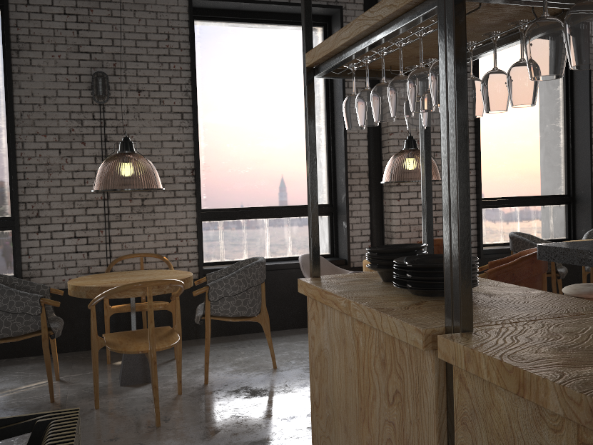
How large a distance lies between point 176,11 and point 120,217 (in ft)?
6.80

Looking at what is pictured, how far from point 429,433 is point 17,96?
522cm

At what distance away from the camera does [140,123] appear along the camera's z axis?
6.09 meters

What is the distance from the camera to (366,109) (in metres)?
2.47

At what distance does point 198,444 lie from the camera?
3.64 metres

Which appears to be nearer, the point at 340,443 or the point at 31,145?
the point at 340,443

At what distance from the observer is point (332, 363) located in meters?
2.54

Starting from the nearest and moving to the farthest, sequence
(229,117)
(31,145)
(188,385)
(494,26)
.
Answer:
(494,26) < (188,385) < (31,145) < (229,117)

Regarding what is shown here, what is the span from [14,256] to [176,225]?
5.02 ft

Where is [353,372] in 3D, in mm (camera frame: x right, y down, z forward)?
(210, 549, 2323)

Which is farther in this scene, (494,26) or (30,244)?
(30,244)

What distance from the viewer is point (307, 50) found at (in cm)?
278

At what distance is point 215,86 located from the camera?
6587 mm

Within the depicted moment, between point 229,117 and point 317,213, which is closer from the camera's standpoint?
point 317,213

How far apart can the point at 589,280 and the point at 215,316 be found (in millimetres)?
5061

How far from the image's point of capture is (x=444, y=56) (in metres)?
1.68

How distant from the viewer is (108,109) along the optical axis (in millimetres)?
5996

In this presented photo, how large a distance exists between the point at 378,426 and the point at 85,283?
3.16 m

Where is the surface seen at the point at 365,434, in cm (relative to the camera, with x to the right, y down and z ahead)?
(24, 75, 225)

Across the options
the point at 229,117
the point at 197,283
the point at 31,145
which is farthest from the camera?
the point at 229,117

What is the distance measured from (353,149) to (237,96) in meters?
1.35

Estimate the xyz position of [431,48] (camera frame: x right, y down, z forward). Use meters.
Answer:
(0.53, -0.69, 2.48)

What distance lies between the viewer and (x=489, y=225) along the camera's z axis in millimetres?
7630
